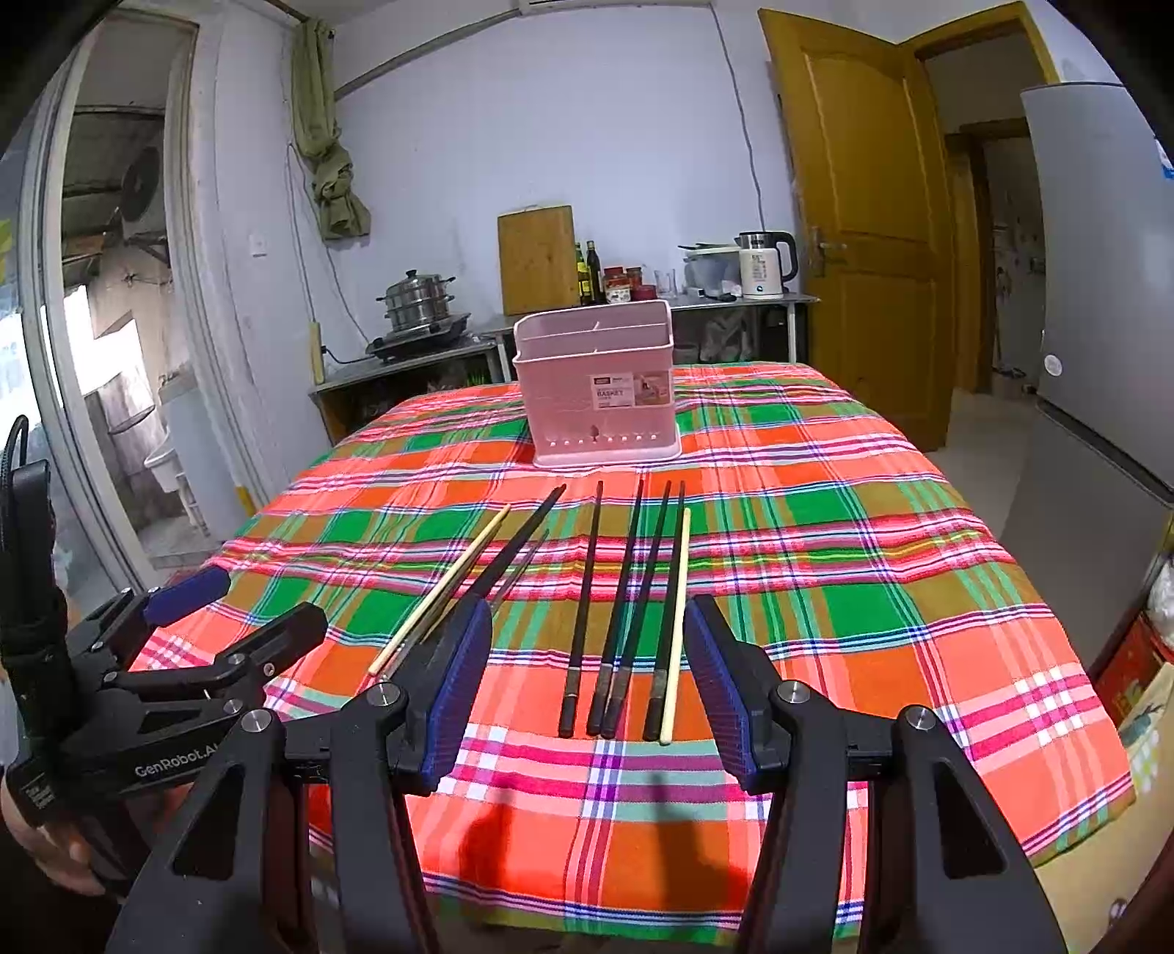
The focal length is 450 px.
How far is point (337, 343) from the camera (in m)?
1.587
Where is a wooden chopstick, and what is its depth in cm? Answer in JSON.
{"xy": [654, 713], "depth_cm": 19.1}
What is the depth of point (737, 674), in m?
0.082
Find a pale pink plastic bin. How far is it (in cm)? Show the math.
Position in the image: (593, 369)
Endpoints: (521, 393), (671, 379)
Size in pixels = √((671 - 521)² + (393 - 379)²) = 151 px
Physical size ≈ 13.8 cm
Depth = focal length × physical size / size in pixels = 450 × 13.8 / 151 = 41.1 cm
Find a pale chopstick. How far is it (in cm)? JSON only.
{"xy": [483, 538], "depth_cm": 34.5}
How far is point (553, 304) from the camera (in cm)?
170.9
